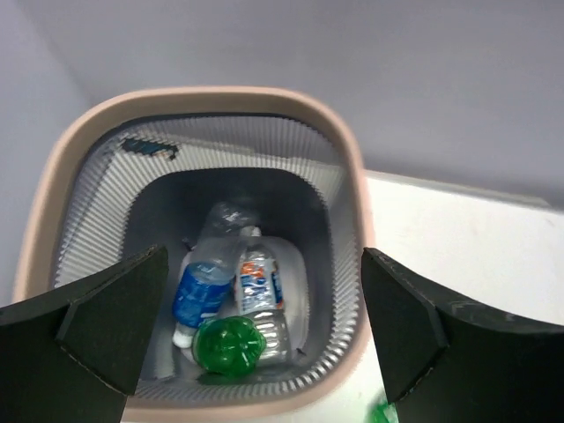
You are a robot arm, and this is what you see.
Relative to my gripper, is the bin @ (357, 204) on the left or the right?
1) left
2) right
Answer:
2
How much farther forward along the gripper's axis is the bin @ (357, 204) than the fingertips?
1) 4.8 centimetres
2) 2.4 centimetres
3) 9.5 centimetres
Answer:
3
